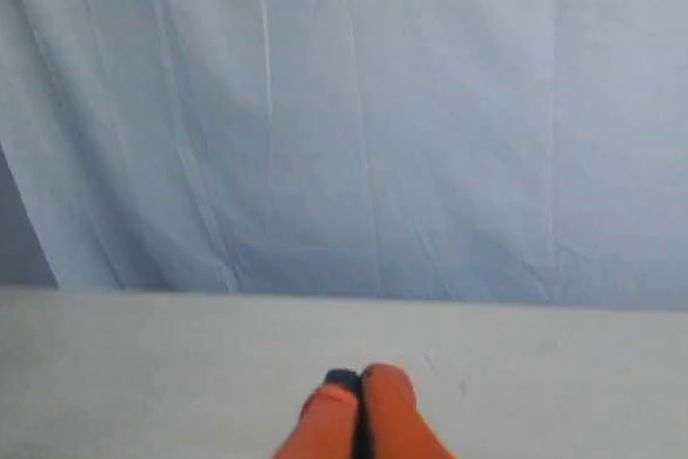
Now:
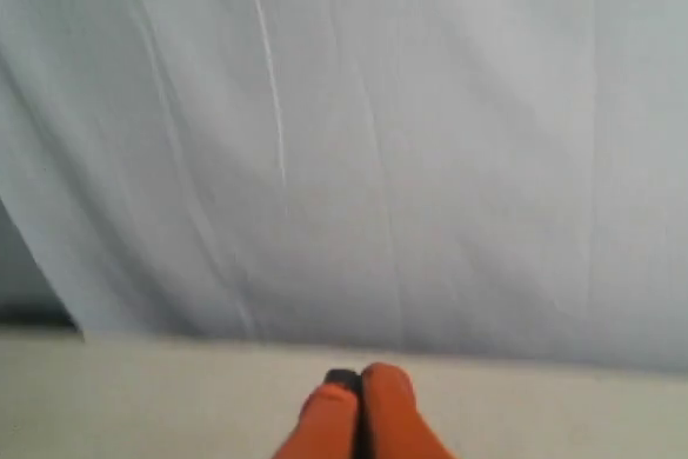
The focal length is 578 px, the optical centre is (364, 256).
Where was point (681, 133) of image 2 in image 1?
[629, 68]
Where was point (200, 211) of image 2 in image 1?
[192, 160]
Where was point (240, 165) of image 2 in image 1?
[233, 111]
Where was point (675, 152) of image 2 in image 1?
[625, 87]
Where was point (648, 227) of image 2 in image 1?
[604, 163]
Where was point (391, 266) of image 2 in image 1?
[368, 212]
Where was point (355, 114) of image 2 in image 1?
[341, 58]
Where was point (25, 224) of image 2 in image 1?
[24, 178]
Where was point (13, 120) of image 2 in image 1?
[27, 73]
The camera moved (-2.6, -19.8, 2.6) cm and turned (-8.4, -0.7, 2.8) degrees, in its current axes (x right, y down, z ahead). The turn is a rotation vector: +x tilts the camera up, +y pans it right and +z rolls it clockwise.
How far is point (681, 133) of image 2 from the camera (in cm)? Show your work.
Same point in image 1: (629, 68)
Lens distortion: small
Corrected for the turn = (629, 68) rotated by (8.4, 0.7, -2.8) degrees = (643, -47)
Shift in y = -47 - 133 = -180 px
Pixels from centre = -47 - 256 = -303 px
Depth = (focal length · move down - pixels from centre · move ahead) / shift = (578 · (-19.8) - (-303) · 2.6) / (-180) = (-11444.4 - (-787.8)) / (-180) = -10656.6 / (-180) = 59.2 cm
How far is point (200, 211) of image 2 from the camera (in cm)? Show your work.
Same point in image 1: (192, 160)
Lens distortion: small
Corrected for the turn = (192, 160) rotated by (8.4, 0.7, -2.8) degrees = (187, 79)
Shift in y = 79 - 211 = -132 px
Pixels from centre = 79 - 256 = -177 px
Depth = (focal length · move down - pixels from centre · move ahead) / shift = (578 · (-19.8) - (-177) · 2.6) / (-132) = (-11444.4 - (-460.2)) / (-132) = -10984.2 / (-132) = 83.2 cm
